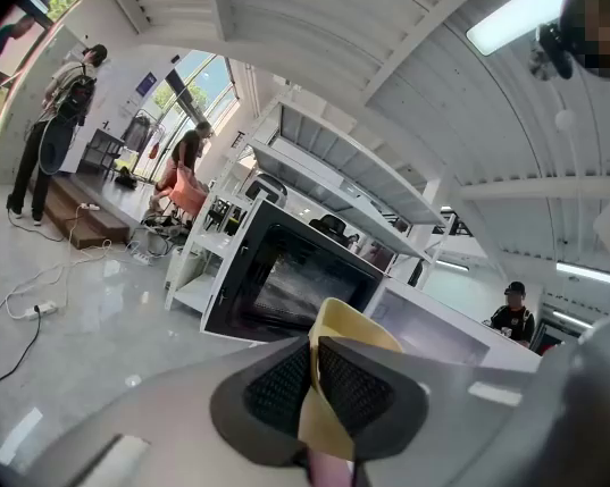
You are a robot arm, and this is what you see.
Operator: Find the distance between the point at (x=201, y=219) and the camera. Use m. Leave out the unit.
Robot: 1.099
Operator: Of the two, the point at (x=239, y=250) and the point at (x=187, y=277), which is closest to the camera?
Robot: point at (x=239, y=250)
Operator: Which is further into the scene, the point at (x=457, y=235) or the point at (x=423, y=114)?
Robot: point at (x=457, y=235)
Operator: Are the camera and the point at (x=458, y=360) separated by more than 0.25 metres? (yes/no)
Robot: yes
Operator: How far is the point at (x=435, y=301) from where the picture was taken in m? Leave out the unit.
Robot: 0.303
